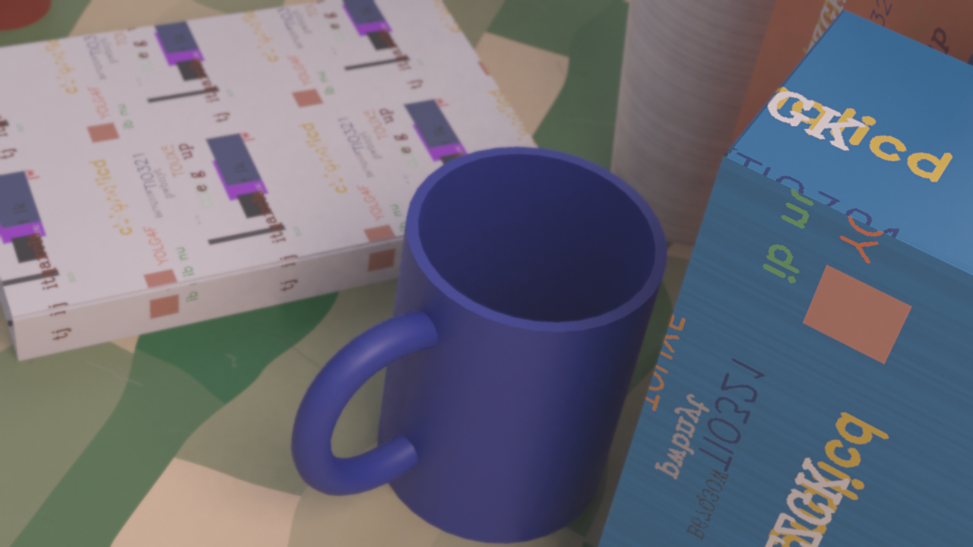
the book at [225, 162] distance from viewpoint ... 49 cm
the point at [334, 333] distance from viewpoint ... 47 cm
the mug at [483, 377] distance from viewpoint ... 37 cm
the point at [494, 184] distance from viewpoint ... 41 cm
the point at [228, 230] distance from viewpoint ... 47 cm
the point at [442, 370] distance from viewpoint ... 38 cm
